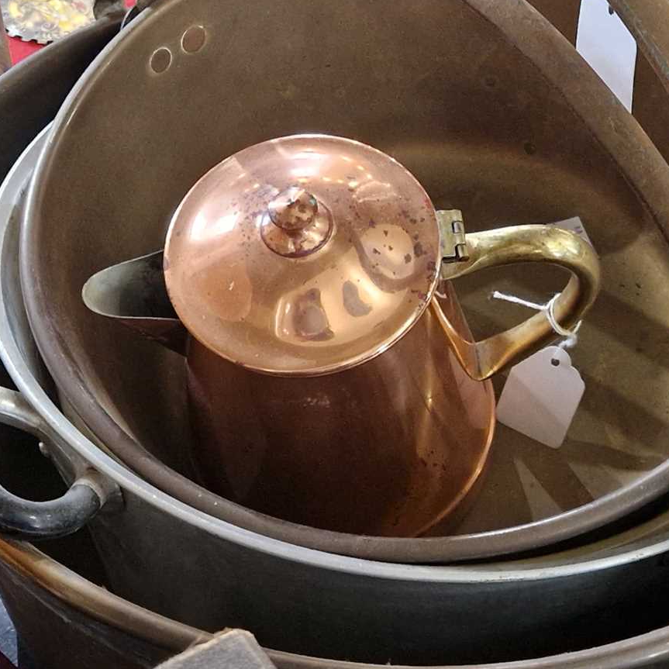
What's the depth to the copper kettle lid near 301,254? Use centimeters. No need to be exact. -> 64 cm from the camera.
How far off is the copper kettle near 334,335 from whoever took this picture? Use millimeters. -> Maybe 638 mm.
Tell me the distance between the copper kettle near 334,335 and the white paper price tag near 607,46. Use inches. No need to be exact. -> About 7 in.
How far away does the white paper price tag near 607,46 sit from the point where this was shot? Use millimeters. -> Looks like 740 mm.
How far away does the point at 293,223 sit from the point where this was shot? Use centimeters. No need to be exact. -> Roughly 64 cm from the viewpoint.
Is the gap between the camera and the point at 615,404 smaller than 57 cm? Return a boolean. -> False
